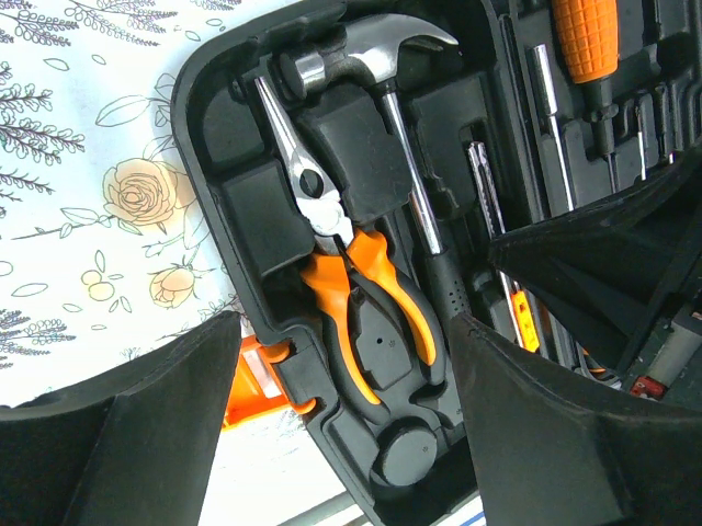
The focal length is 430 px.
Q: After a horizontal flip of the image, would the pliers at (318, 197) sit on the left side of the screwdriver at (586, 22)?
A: No
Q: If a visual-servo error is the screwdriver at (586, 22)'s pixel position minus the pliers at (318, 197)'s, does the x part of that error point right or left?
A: Right
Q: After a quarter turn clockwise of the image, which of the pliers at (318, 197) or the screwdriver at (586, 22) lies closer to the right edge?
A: The screwdriver
